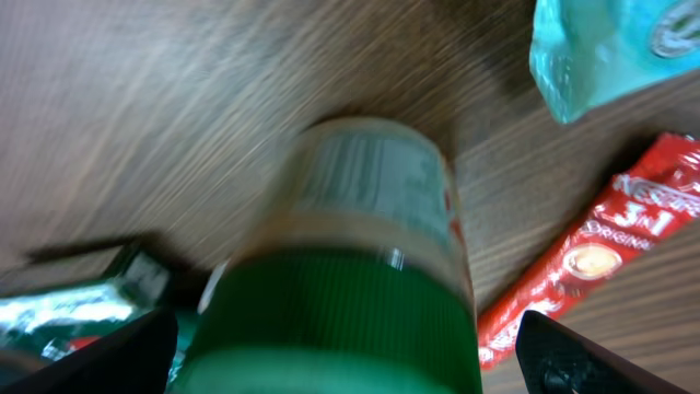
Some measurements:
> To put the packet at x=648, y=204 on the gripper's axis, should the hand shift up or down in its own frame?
up
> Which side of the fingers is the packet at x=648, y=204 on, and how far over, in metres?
right by 0.099 metres
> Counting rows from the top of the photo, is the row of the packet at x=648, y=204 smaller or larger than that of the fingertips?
smaller
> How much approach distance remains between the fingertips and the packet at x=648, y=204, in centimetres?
about 3.3 centimetres
